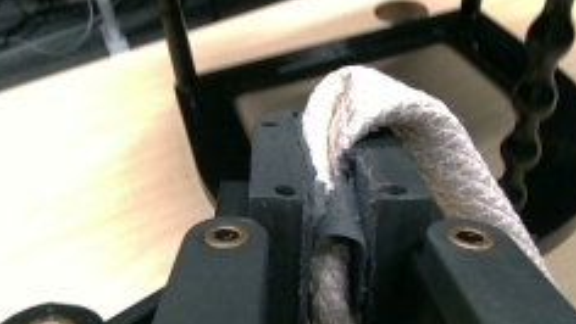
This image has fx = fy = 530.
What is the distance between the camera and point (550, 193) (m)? 0.301 metres or so.
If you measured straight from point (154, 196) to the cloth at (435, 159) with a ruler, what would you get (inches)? I'd say 10.5 inches.
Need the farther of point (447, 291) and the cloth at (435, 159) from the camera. I think the cloth at (435, 159).
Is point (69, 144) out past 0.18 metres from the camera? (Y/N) Y
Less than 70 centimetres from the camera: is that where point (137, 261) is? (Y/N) Y
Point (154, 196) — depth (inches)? Close to 13.4 inches.
